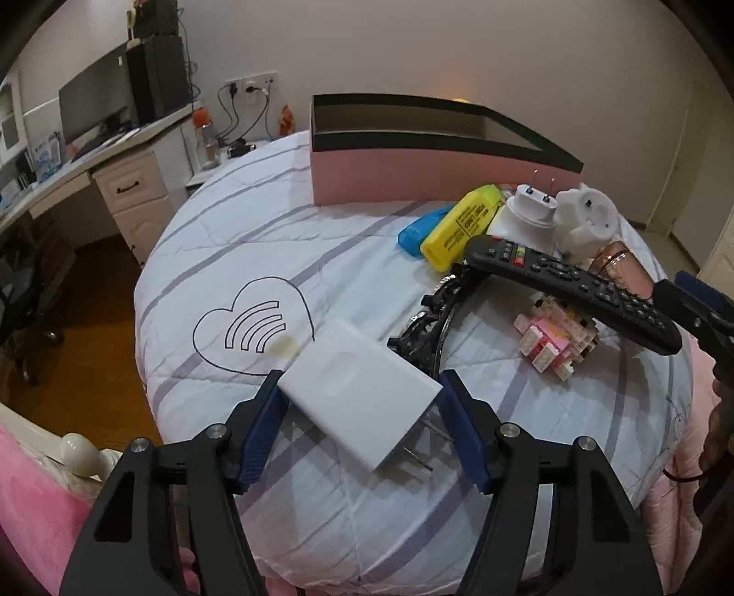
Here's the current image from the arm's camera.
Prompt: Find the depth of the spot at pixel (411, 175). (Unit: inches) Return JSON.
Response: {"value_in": 8.1}

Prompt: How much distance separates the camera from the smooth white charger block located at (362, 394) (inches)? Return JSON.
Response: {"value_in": 3.7}

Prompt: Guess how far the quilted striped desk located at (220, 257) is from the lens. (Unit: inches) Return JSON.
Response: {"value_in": 6.7}

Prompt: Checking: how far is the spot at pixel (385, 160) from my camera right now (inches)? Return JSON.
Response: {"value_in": 7.6}

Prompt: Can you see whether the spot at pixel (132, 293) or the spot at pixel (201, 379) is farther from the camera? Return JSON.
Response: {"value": "spot at pixel (132, 293)"}

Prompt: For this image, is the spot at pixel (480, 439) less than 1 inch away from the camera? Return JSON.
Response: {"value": false}

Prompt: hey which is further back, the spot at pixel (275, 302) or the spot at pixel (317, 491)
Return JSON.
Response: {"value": "spot at pixel (275, 302)"}

